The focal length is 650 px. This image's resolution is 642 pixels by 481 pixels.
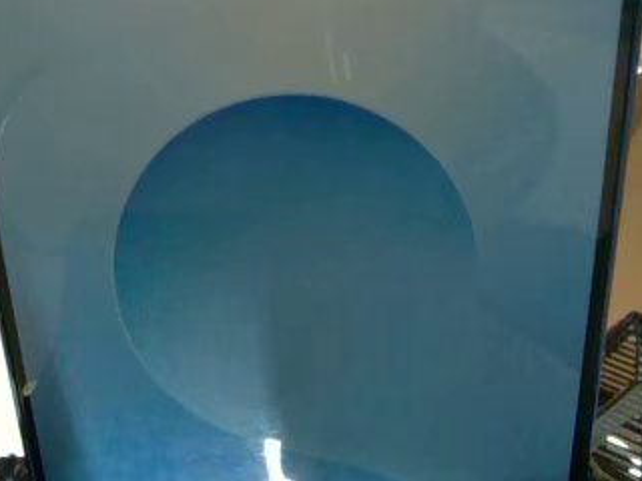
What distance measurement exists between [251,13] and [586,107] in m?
0.04

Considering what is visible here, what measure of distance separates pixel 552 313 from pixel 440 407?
0.02 m

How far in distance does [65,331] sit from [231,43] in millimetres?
41

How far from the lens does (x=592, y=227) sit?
0.254 feet

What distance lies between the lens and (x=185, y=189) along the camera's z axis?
3.03 inches

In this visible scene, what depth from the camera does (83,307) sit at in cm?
8.0

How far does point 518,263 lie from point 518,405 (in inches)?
0.76

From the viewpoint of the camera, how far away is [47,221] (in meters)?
0.08

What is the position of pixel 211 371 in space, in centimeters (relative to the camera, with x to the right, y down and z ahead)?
(-1.4, 1.7, 8.3)

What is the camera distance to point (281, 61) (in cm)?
7.4

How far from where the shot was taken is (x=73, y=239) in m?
0.08

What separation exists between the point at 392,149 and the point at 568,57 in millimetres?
22

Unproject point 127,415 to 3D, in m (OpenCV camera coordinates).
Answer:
(-0.025, 0.023, 0.084)

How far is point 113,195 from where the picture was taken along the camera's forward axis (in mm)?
77

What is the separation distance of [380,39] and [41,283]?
0.05 metres

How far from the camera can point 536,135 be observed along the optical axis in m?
0.07

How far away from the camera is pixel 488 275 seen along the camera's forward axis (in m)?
0.08

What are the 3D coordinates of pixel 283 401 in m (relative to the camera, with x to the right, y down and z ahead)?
(-0.005, 0.021, 0.084)
